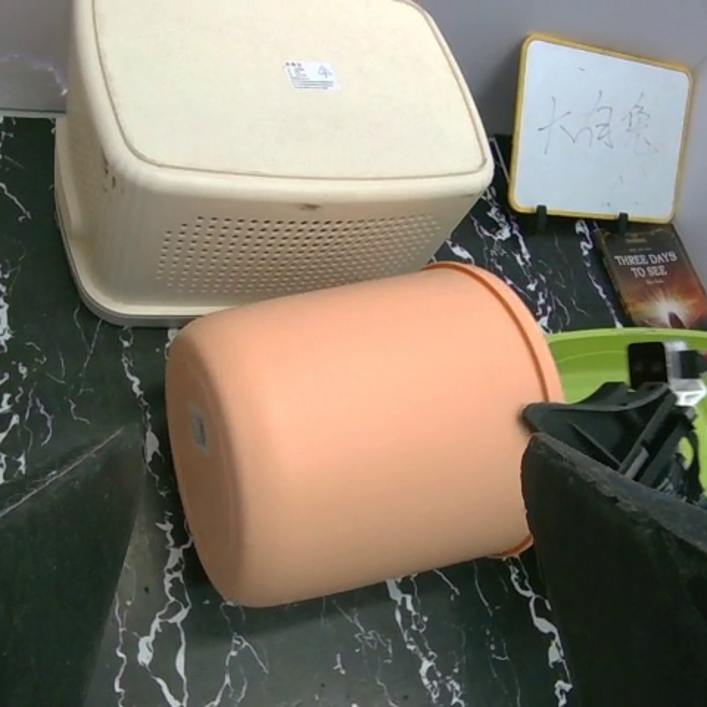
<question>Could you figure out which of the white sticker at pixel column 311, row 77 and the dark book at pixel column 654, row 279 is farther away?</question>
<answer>The dark book sits farther back.</answer>
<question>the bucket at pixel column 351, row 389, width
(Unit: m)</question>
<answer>That'd be about 0.290 m.</answer>
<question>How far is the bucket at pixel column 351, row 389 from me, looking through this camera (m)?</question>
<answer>0.409 m or so.</answer>
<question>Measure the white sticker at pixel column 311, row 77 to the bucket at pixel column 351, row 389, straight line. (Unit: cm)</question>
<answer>My estimate is 28.0 cm.</answer>
